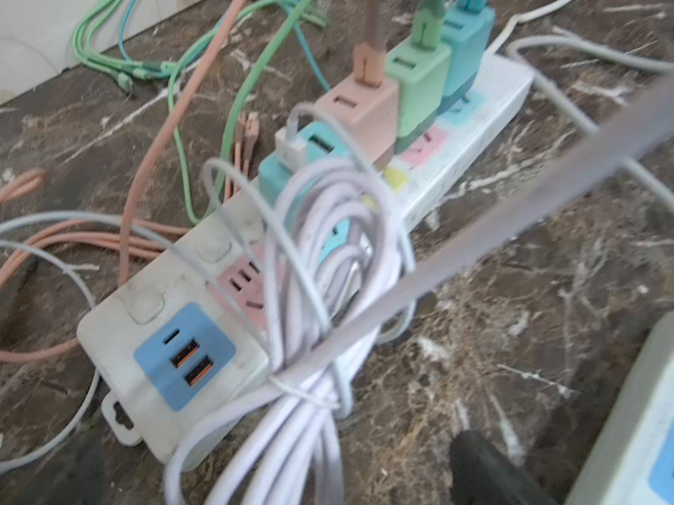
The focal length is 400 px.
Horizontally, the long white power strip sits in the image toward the left.
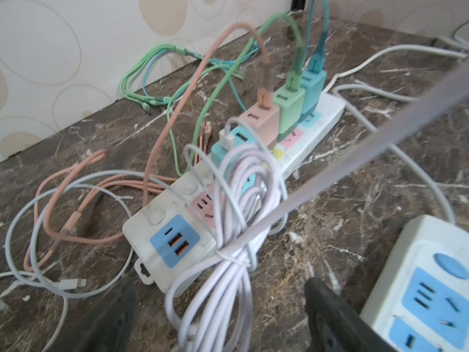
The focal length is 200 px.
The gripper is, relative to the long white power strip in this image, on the right.
